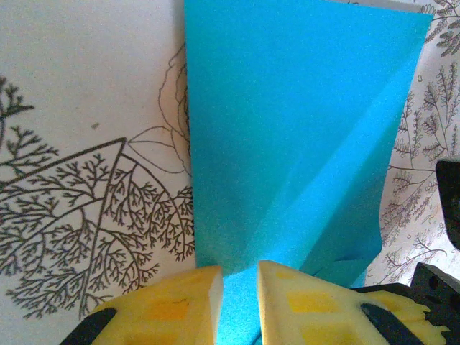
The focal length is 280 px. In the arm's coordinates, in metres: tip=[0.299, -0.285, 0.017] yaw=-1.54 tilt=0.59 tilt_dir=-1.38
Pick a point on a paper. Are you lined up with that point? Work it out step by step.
Paper: at (287, 136)
Where the gripper would land: (234, 272)
Gap right in the image ≈ 0.019 m
Gap up in the image ≈ 0.044 m
Image right, in the arm's axes = (cos(yaw), sin(yaw)) = (cos(-1.54), sin(-1.54)) = (0.031, -1.000)
Image up, in the arm's axes = (-sin(yaw), cos(yaw)) = (1.000, 0.031)
Move = gap right × image right + gap up × image up = 0.019 × (0.031, -1.000) + 0.044 × (1.000, 0.031) = (0.045, -0.018) m
Goal = tip + move = (0.299, -0.285) + (0.045, -0.018) = (0.344, -0.303) m
Distance to move = √(0.045² + (-0.018)²) = 0.048 m
Lined up (within 0.02 m)? 0.048 ≥ 0.02, so no
